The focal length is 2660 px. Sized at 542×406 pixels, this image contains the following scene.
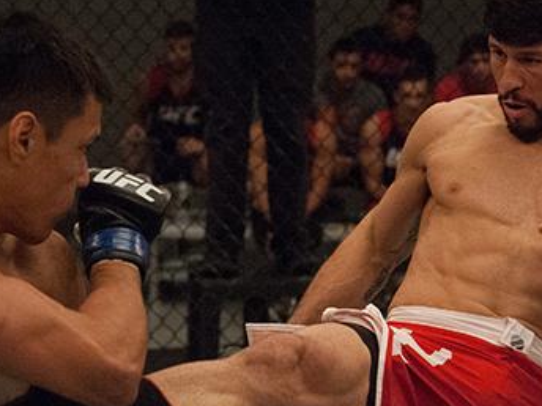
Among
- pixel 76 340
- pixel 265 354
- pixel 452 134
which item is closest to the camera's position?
pixel 76 340

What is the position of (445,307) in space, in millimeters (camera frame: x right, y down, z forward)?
(300, 180, 4576)

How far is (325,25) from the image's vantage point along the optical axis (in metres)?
12.1

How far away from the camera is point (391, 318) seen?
466 cm

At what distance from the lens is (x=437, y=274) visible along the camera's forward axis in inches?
184

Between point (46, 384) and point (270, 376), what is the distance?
0.86 m

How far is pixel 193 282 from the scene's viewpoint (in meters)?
7.85

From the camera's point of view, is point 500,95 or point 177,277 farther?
point 177,277

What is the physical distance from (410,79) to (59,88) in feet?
21.0

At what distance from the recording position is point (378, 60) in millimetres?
10127

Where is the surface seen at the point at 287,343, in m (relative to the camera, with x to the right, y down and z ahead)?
(0.03, 0.22, 4.12)

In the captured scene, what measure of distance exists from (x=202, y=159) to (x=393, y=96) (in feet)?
2.54

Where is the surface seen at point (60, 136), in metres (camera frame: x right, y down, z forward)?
(-0.26, -0.08, 3.31)

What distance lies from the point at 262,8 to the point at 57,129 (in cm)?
414

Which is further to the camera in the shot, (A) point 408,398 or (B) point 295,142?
(B) point 295,142

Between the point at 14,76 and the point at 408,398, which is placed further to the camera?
the point at 408,398

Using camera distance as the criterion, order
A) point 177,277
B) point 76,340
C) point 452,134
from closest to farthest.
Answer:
point 76,340 → point 452,134 → point 177,277

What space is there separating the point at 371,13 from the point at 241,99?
15.8ft

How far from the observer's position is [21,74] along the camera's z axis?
10.7 feet

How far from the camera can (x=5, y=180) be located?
10.9 feet

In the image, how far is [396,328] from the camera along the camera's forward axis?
177 inches

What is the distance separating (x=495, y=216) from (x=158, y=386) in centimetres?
104

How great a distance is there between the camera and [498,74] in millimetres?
4485
